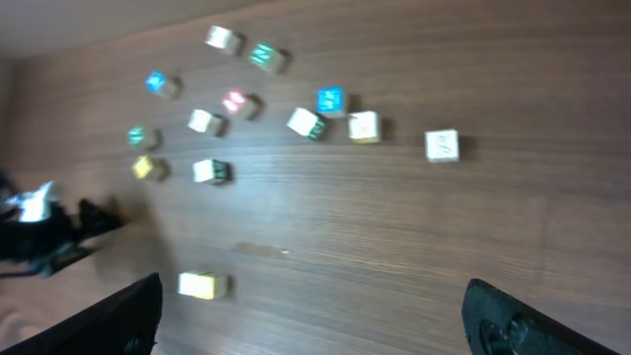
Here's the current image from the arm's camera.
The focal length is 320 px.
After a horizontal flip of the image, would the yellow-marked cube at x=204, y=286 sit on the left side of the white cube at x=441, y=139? No
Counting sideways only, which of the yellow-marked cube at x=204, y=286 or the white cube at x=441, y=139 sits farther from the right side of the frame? The yellow-marked cube
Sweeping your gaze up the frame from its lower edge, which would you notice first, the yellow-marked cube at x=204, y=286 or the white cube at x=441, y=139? The yellow-marked cube
